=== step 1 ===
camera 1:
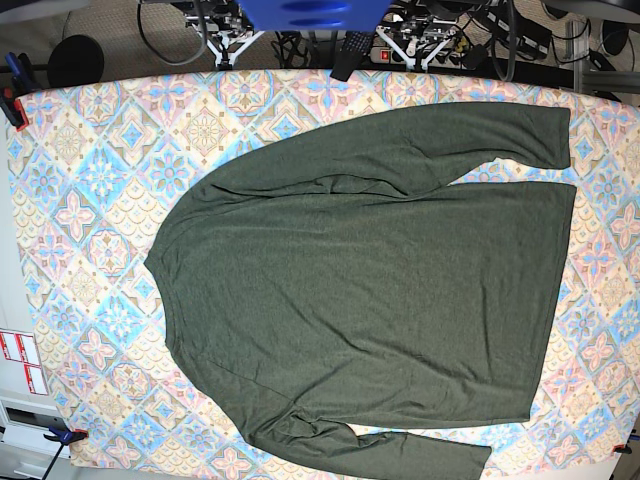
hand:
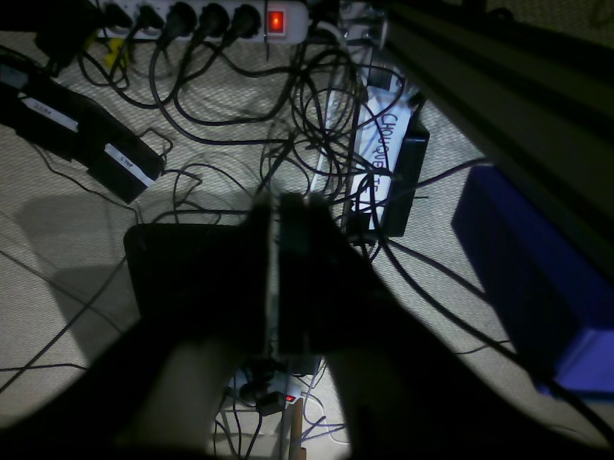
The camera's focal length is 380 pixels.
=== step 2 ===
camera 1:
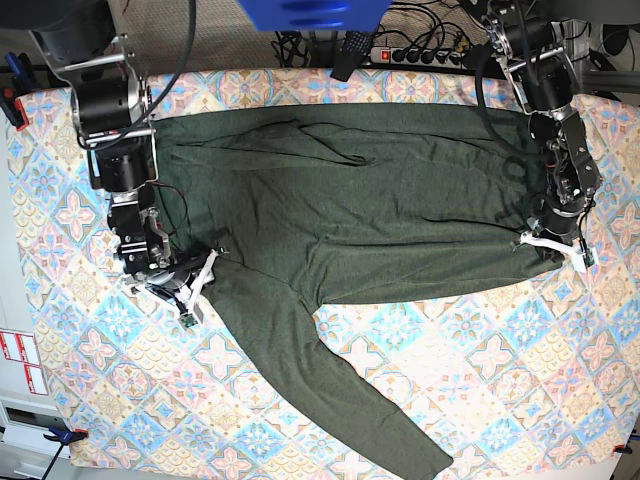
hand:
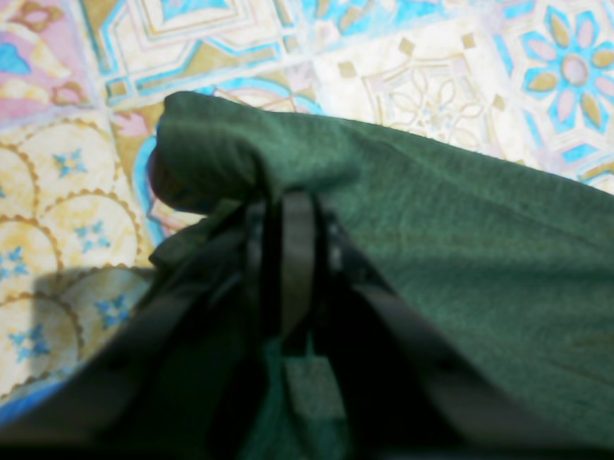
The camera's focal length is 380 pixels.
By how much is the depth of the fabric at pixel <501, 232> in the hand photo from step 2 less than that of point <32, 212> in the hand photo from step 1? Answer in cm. 62.8 cm.
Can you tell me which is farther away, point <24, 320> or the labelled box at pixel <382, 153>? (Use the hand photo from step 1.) Point <24, 320>.
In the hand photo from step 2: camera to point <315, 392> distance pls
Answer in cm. 13.5 cm.
